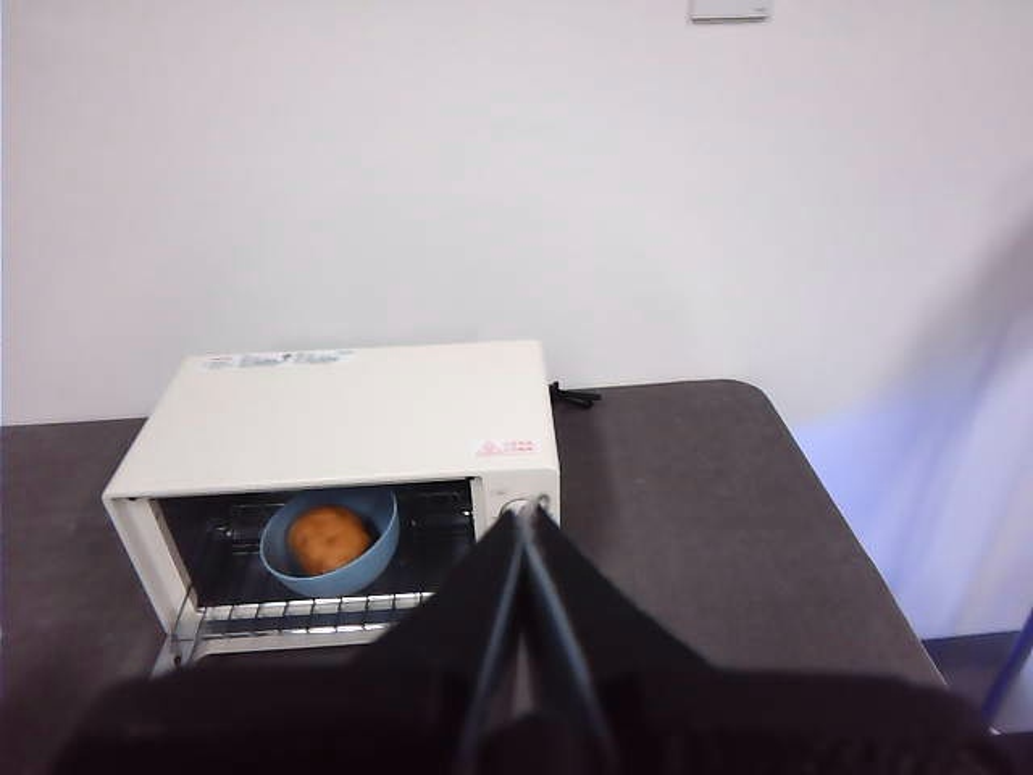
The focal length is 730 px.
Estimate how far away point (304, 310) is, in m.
0.929
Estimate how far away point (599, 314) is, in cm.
97.3
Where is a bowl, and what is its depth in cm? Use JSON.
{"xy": [375, 504], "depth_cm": 69.8}
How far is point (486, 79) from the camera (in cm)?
79.5
